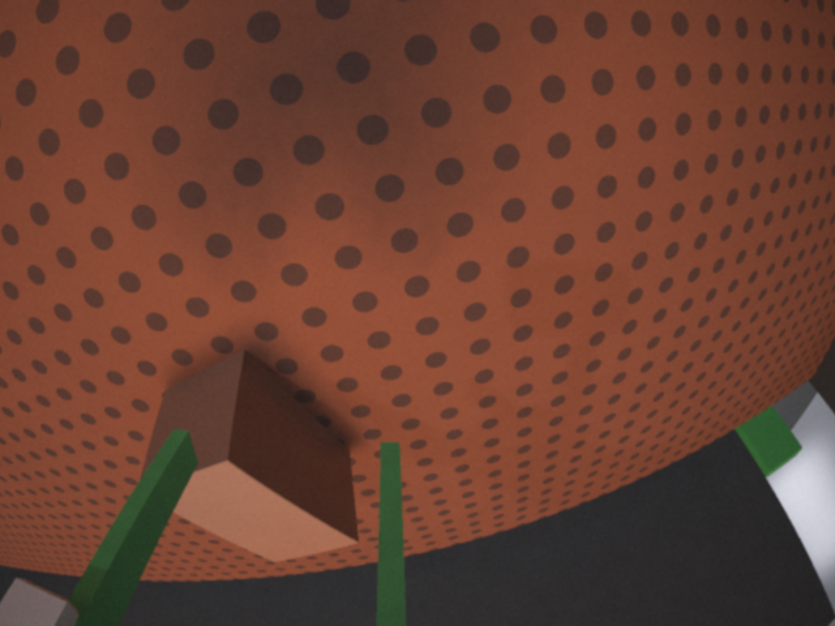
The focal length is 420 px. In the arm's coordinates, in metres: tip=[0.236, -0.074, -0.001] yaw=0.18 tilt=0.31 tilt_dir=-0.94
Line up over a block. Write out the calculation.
Block: pixel (258, 463)
Spot straight below the gripper: (291, 301)
Offset right in the picture ≈ -0.017 m
Offset up in the picture ≈ -0.040 m
Picture right, in the arm's axes = (cos(yaw), sin(yaw)) = (cos(0.18), sin(0.18)) = (0.984, 0.179)
Picture up, in the arm's axes = (-sin(yaw), cos(yaw)) = (-0.179, 0.984)
Move = offset right × picture right + offset up × picture up = -0.017 × (0.984, 0.179) + (-0.040) × (-0.179, 0.984) = (-0.010, -0.042) m
Goal = tip + move = (0.236, -0.074) + (-0.010, -0.042) = (0.226, -0.116) m
Distance to move = √((-0.010)² + (-0.042)²) = 0.043 m
Lined up before the move (within 0.02 m)? 0.043 ≥ 0.02, so no
